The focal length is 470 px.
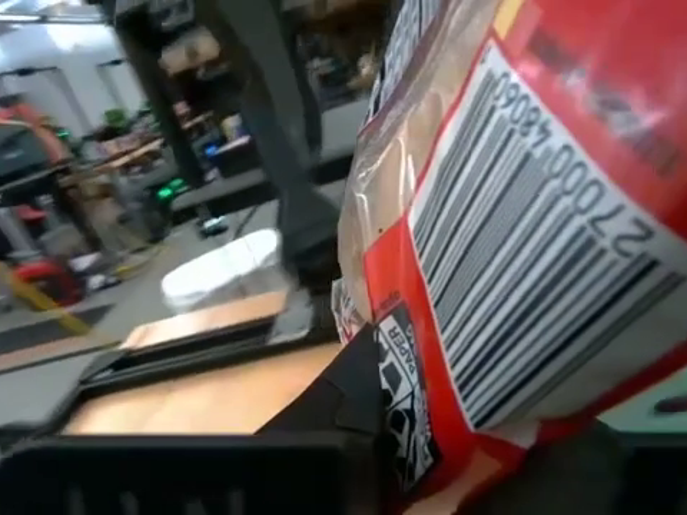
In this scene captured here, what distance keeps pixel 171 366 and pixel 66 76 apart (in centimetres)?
509.3

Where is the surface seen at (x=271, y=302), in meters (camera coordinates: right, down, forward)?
(-0.105, 0.066, 0.685)

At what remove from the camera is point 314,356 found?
0.55 m

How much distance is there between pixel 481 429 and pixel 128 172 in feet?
16.68

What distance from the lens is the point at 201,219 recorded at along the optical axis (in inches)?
38.17

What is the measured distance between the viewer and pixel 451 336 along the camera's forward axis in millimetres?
65

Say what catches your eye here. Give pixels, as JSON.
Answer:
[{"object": "packet", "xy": [571, 228]}]

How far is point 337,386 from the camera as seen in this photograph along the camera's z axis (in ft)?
0.23

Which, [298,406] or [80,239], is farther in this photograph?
[80,239]

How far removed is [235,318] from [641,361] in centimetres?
66.0

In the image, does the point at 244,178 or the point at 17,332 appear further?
the point at 17,332

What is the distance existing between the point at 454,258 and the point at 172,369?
59.9 centimetres

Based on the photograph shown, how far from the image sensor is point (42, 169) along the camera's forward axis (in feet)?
13.15

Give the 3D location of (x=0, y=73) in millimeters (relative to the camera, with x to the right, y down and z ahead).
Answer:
(-3162, -1697, 4372)

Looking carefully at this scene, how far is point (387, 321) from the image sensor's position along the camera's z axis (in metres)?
0.08

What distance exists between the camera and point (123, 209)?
440.8 cm

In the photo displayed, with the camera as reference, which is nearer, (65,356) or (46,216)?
(65,356)

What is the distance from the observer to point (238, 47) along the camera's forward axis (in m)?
0.18
